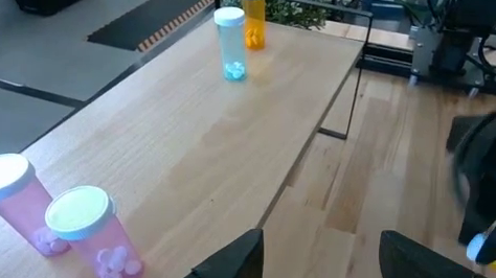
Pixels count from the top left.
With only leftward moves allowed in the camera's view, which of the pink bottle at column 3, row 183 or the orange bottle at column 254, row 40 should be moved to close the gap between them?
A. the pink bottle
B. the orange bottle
B. the orange bottle
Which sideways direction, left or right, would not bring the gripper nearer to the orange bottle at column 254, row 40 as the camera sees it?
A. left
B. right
B. right
